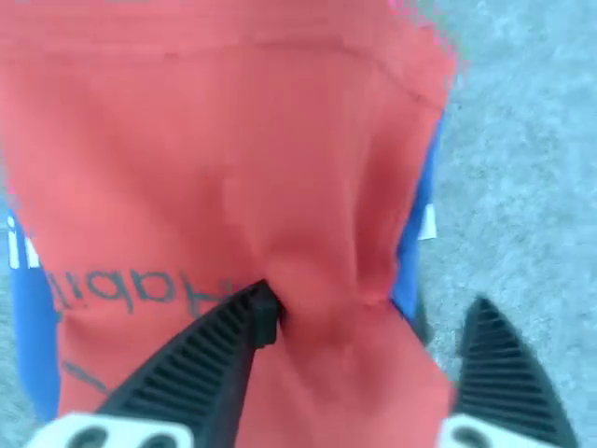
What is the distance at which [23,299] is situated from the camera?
15.4 cm

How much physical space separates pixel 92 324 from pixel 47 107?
2.86 inches

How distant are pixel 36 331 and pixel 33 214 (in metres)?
0.05

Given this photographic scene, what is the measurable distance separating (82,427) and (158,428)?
0.49 inches

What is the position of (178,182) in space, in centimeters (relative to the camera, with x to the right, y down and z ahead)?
(-4.3, -1.4, 14.1)

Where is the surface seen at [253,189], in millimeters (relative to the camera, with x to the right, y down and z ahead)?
(-18, -12, 141)

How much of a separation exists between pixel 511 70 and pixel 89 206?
19.9cm

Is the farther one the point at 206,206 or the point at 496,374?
the point at 206,206

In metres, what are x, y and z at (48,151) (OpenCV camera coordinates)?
(-0.084, -0.024, 0.137)

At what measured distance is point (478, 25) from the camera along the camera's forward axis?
0.21 metres

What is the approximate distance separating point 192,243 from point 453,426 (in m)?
0.10

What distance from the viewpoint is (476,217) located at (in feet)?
0.70

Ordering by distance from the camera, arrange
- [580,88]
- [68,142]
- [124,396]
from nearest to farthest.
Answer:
[124,396], [68,142], [580,88]

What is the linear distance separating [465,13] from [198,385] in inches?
8.10

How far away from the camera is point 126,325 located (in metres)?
0.14

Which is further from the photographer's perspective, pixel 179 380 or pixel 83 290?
pixel 83 290

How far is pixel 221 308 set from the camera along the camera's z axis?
11.4cm

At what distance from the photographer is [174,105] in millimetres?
141

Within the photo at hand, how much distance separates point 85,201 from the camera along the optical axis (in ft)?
0.45

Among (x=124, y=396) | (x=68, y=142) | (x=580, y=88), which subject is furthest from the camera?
(x=580, y=88)

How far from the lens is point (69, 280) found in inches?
5.54

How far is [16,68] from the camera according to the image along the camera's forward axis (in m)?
0.14

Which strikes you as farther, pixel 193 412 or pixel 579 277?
pixel 579 277
